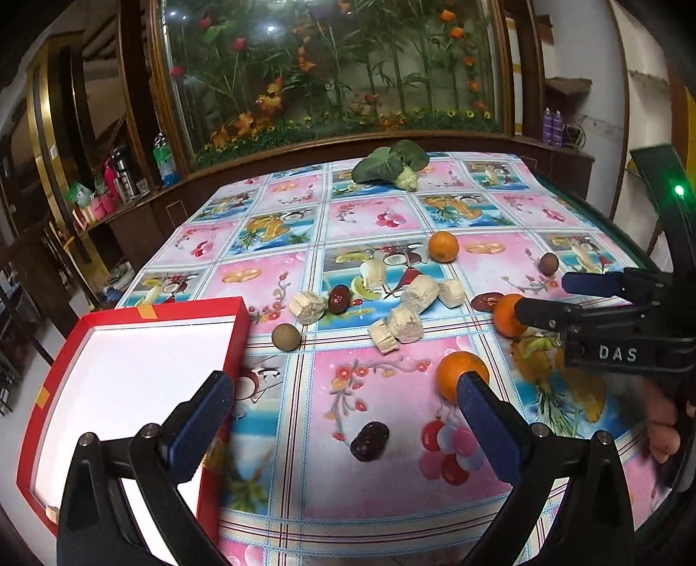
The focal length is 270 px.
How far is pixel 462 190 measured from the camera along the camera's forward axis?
1.402ft

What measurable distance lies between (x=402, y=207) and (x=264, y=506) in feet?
1.29

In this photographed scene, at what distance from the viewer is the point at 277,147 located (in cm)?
115.9

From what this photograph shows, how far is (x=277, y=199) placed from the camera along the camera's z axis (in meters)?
0.49

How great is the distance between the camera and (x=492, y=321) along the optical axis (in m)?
0.20

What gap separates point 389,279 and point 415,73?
133.8 cm

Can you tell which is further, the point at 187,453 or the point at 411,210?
the point at 411,210

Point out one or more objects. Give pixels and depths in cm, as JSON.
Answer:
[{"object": "fruit-print cloth", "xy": [379, 218], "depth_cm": 36.4}, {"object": "leafy green vegetable", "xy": [392, 163], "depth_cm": 42.0}, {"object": "red box", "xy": [131, 392], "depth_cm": 17.4}]

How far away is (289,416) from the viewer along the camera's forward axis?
0.17 metres

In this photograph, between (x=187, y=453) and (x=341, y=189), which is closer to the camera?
(x=187, y=453)

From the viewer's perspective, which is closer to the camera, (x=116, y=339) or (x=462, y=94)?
(x=116, y=339)

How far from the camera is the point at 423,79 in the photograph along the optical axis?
0.99 m

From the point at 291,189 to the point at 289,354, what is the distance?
0.41 meters

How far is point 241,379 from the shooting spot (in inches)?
7.57

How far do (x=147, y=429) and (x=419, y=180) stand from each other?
53.3cm

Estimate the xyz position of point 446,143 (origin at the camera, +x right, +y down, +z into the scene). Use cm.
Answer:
(49.4, -74.2, 110.5)

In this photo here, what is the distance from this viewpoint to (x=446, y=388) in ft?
0.48

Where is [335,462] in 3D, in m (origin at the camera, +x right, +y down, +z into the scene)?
(-0.006, 0.100, 0.138)
